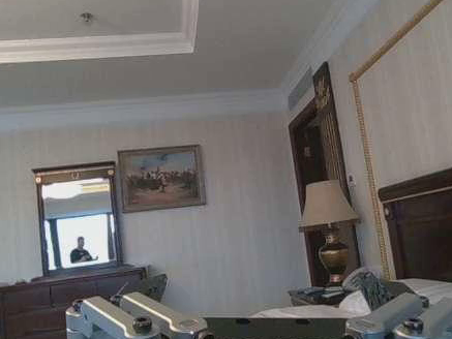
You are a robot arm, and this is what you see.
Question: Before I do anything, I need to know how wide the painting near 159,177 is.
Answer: About 77cm.

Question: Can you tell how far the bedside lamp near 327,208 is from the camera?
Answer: Depth: 268cm.

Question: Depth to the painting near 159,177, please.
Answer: About 393cm from the camera.

